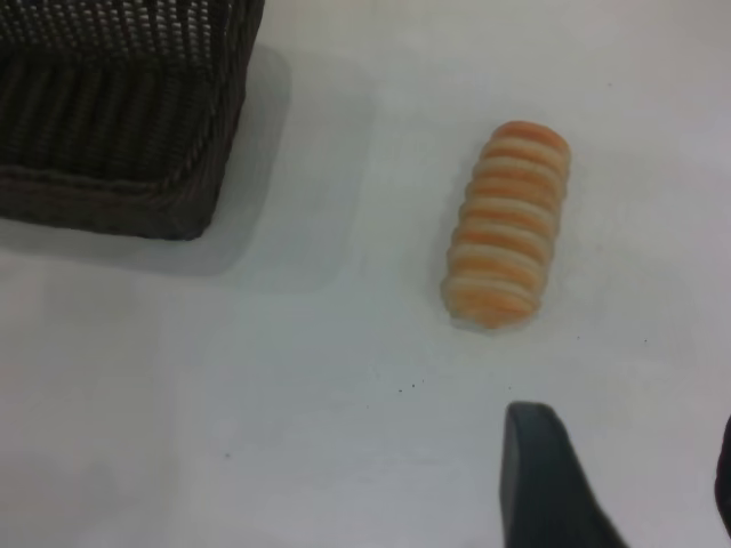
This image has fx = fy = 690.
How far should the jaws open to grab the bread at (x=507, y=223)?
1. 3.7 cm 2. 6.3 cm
2
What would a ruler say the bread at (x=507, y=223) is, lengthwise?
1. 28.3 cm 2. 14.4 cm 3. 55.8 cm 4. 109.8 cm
2
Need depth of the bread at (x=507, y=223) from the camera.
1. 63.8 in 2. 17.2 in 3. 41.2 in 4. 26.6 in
2
